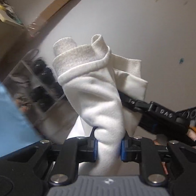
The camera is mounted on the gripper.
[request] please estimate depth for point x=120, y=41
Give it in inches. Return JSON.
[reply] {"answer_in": 52.7}
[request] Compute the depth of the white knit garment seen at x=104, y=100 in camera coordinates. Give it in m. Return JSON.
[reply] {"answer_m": 0.137}
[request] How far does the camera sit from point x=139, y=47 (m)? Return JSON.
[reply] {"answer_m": 1.361}
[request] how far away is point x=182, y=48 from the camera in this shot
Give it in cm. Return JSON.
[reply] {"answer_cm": 138.3}
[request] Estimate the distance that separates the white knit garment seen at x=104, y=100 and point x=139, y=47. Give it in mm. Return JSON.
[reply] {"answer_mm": 1348}
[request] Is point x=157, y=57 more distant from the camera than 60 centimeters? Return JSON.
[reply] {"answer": true}
